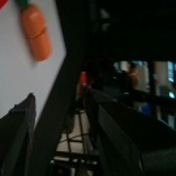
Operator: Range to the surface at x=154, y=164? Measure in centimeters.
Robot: 7.7
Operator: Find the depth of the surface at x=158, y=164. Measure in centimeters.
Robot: 7.8
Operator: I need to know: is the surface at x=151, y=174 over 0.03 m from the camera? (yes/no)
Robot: Yes
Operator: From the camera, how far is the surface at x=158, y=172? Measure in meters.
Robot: 0.078
